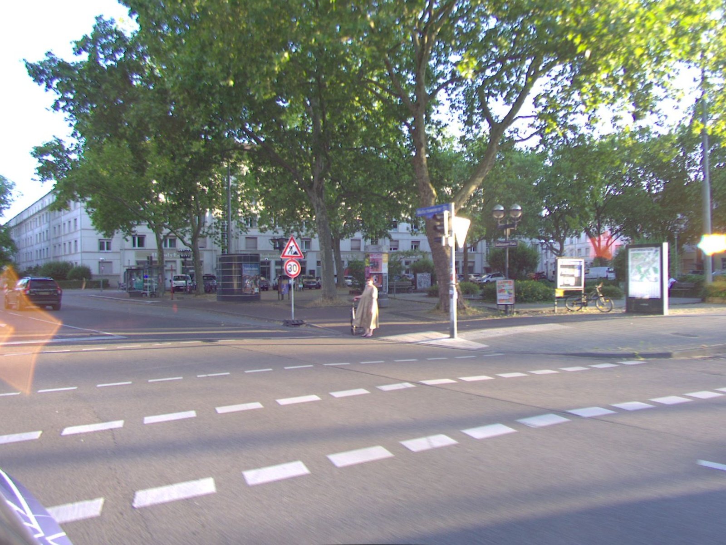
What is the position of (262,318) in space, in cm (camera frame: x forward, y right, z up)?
(1791, -394, -176)

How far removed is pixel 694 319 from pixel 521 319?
5.18 metres

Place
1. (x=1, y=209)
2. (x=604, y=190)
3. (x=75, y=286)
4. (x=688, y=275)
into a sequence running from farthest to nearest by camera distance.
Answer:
1. (x=1, y=209)
2. (x=75, y=286)
3. (x=688, y=275)
4. (x=604, y=190)

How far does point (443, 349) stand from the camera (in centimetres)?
1038

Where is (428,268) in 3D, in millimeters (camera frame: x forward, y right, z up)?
(33559, 4872, 292)

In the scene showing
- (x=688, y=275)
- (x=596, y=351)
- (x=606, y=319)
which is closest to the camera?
(x=596, y=351)

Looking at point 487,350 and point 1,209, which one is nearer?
point 487,350

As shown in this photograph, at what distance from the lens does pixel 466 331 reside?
1250 cm

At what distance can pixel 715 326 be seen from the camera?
12.3 meters

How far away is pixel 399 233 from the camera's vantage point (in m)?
71.0

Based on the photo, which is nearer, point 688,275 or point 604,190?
point 604,190

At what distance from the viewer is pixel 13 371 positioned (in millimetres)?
7980

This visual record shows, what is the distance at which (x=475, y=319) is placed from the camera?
51.0 feet

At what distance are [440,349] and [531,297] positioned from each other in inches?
453

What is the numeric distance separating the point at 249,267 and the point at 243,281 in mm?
852

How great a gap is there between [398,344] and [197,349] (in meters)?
4.69

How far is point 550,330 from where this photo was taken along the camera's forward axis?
11.9 meters

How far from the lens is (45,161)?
28530 mm

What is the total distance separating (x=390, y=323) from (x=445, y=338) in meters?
3.80

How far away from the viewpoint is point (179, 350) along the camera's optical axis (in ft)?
32.9

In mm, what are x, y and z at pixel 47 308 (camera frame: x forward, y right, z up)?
(24920, -16933, -1851)

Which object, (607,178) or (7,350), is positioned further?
(607,178)

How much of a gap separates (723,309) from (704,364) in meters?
11.4
